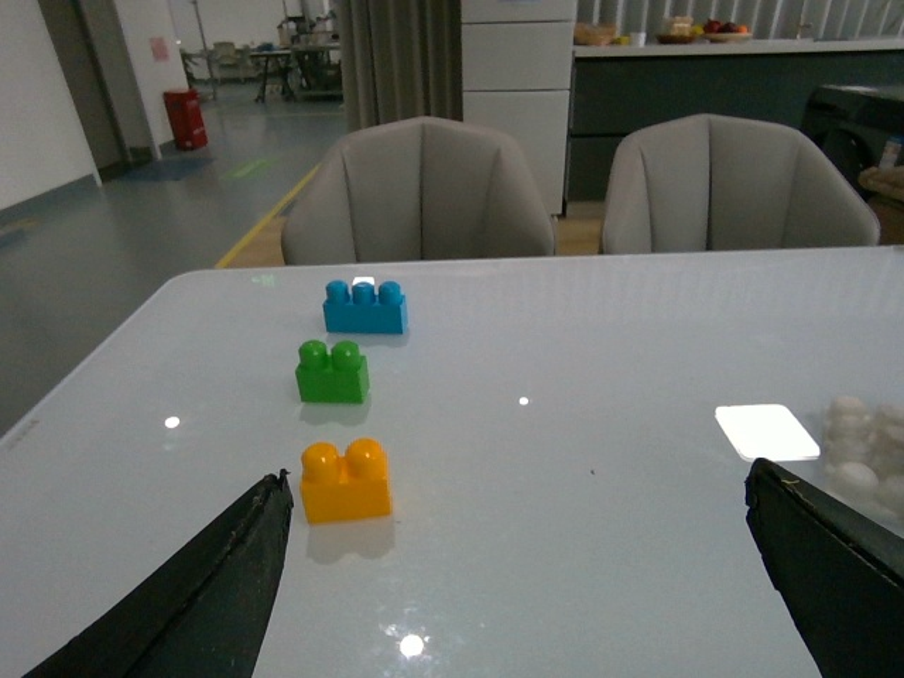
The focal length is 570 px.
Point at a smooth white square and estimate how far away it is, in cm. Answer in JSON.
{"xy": [766, 431], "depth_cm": 49.4}
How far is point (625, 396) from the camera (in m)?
0.554
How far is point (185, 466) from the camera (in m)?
0.484
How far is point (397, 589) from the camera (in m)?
0.370
